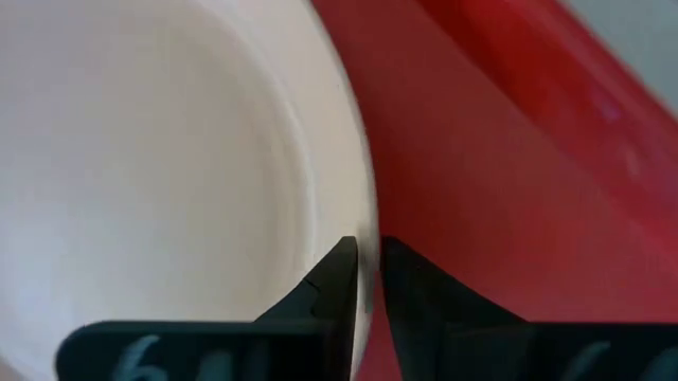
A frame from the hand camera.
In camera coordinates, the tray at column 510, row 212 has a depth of 130 mm.
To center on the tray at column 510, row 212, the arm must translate right.
